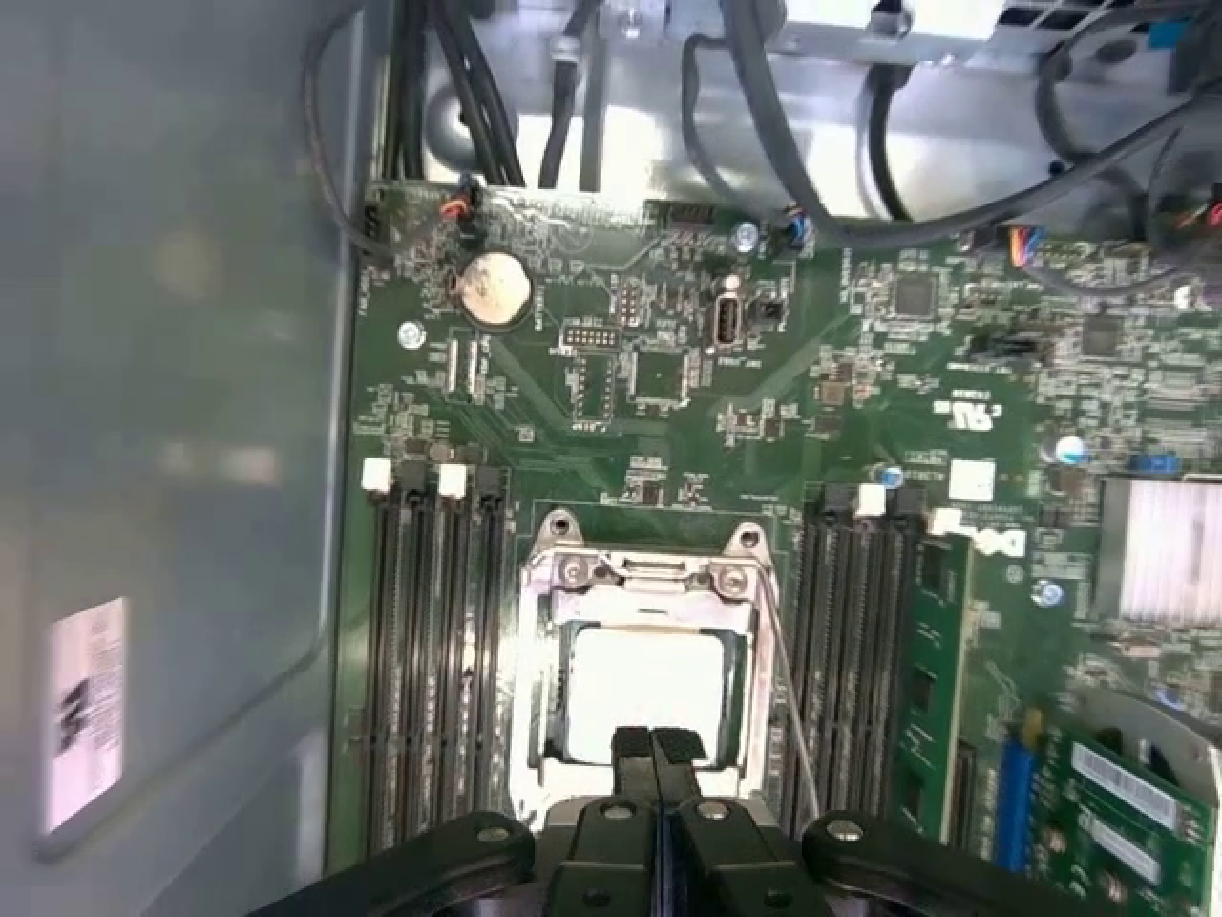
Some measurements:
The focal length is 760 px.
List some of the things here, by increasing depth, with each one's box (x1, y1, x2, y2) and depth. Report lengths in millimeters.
black cable: [722, 0, 1214, 250]; 152 mm
black cable: [300, 0, 397, 258]; 178 mm
black memory slot: [397, 480, 433, 841]; 220 mm
black memory slot: [432, 499, 472, 823]; 220 mm
black memory slot: [466, 472, 506, 810]; 221 mm
black memory slot: [363, 491, 401, 856]; 225 mm
green expansion card: [328, 183, 1222, 869]; 225 mm
black cable: [443, 2, 525, 187]; 226 mm
blue connector: [993, 737, 1037, 875]; 226 mm
black cable: [430, 0, 506, 185]; 228 mm
blue connector: [1130, 455, 1180, 476]; 229 mm
black cable: [867, 65, 913, 222]; 229 mm
black cable: [395, 0, 428, 180]; 232 mm
black cable: [538, 0, 601, 189]; 233 mm
black cable: [680, 32, 781, 225]; 236 mm

